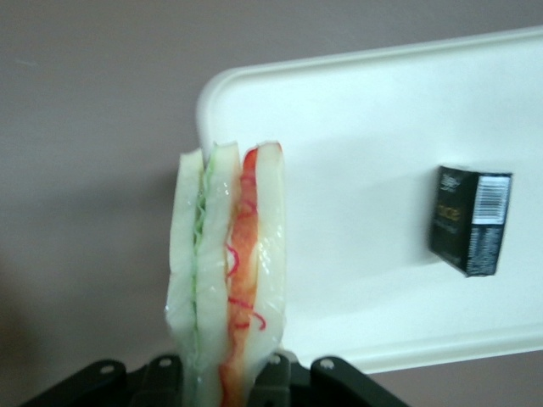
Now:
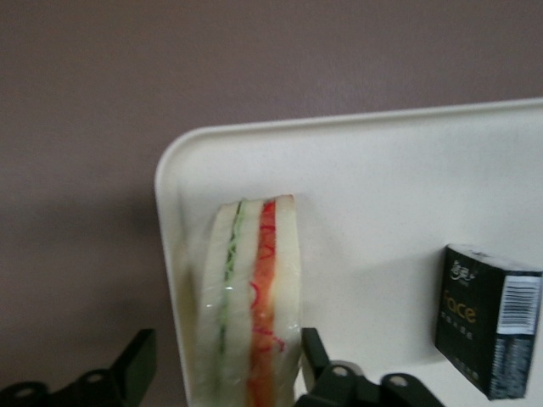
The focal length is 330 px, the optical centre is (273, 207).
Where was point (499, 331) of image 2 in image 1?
[474, 221]
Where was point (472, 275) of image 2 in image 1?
[457, 183]
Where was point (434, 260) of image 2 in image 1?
[429, 177]
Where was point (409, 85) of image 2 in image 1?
[407, 25]
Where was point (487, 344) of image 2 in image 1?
[465, 234]
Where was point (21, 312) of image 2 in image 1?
[100, 224]
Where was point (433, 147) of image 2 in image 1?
[429, 80]
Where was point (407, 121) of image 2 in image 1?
[406, 57]
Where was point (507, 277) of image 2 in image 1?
[482, 178]
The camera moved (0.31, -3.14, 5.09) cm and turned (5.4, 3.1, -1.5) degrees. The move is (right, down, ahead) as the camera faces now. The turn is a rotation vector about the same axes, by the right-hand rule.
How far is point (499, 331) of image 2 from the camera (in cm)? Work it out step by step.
In image 1: (474, 221)
Lens distortion: small
Corrected for the turn = (474, 221) rotated by (-5.4, -3.1, 1.5) degrees = (451, 256)
Disparity in y = 256 - 331 = -75 px
Pixels from centre = 256 - 207 = 49 px
Depth = (focal length × move down - pixels from centre × move ahead) / disparity = (330 × (-3.14) - 49 × 5.09) / (-75) = (-1036.2 - 249.41) / (-75) = -1285.61 / (-75) = 17.1 cm
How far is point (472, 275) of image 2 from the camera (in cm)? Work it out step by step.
In image 1: (457, 183)
Lens distortion: small
Corrected for the turn = (457, 183) rotated by (-5.4, -3.1, 1.5) degrees = (434, 219)
Disparity in y = 219 - 275 = -56 px
Pixels from centre = 219 - 207 = 12 px
Depth = (focal length × move down - pixels from centre × move ahead) / disparity = (330 × (-3.14) - 12 × 5.09) / (-56) = (-1036.2 - 61.08) / (-56) = -1097.28 / (-56) = 19.6 cm
